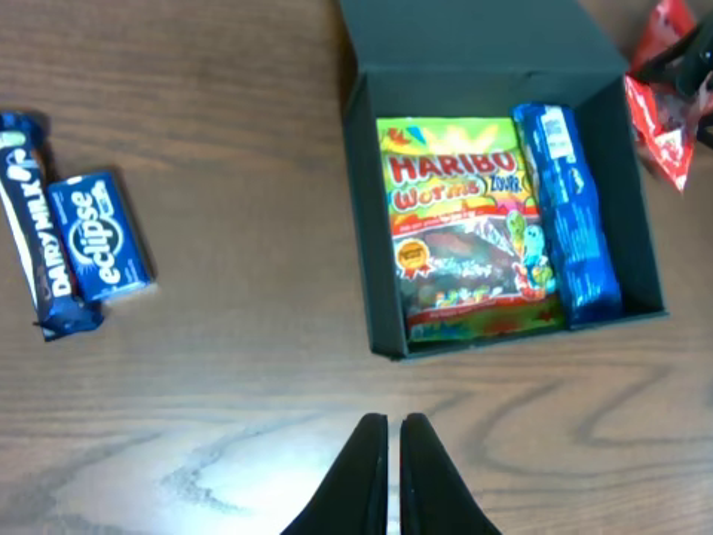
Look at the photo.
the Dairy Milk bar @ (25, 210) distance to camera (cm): 30.7
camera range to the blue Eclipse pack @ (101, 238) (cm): 31.7
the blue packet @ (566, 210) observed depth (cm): 34.7
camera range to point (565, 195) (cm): 34.8
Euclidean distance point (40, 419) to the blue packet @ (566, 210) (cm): 38.5
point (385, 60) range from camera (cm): 30.4
